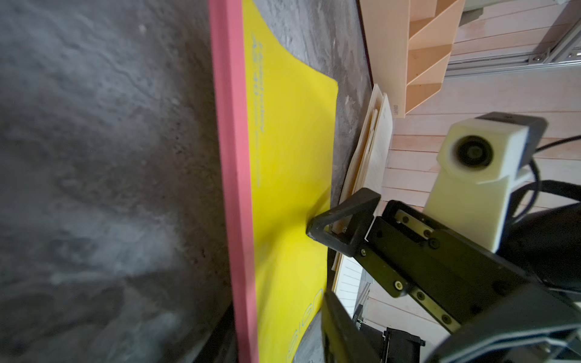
the pink strip located at (243,277) gripper-relative location: Left: 0.6 in / up: 1.2 in / back: 0.5 in
the yellow cover located at (291,96) gripper-relative location: Right: 0.1 in / up: 3.1 in / forward: 2.2 in
